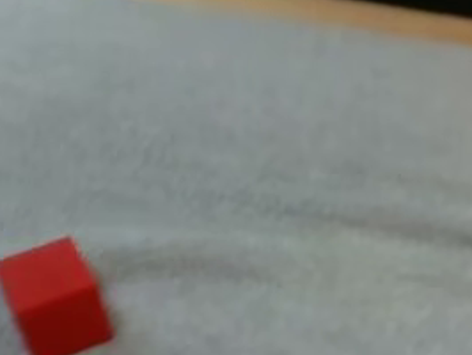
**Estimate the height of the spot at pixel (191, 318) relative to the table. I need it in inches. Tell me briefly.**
Its height is 0.0 inches.

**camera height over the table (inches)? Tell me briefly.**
It's 14.5 inches up.

